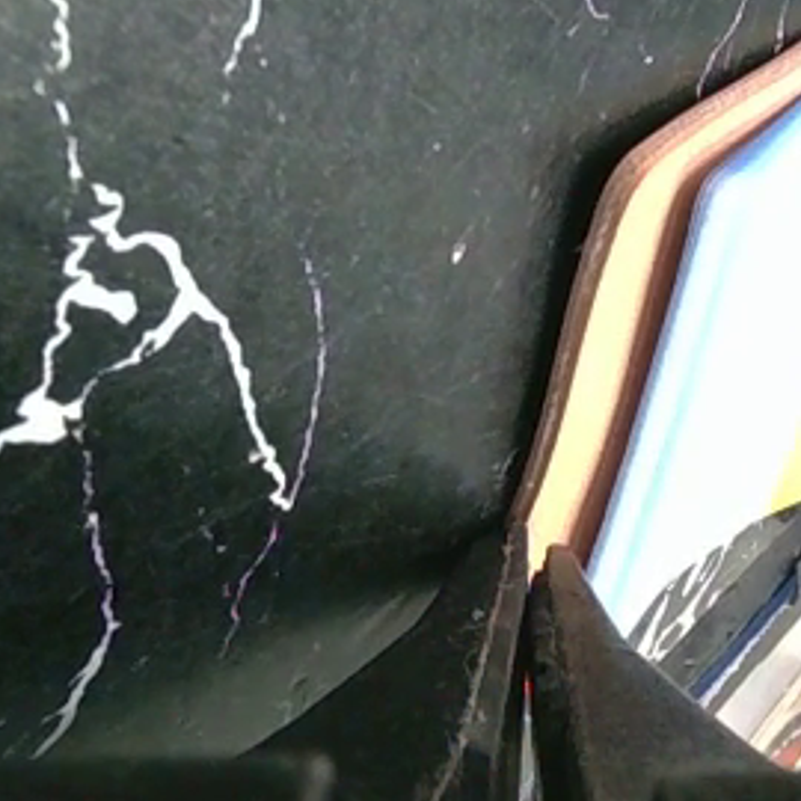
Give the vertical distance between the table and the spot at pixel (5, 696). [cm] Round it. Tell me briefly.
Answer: It's 0cm up.
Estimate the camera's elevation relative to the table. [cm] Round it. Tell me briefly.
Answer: It's 5cm up.
